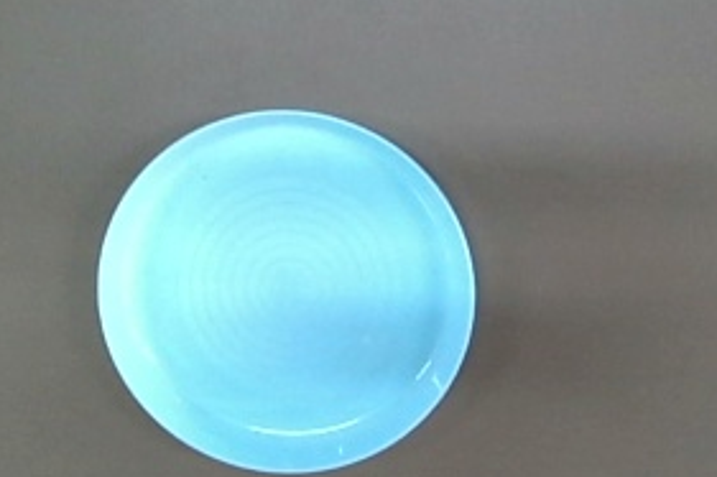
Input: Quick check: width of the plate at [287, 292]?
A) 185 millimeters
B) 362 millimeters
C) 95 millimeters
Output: A
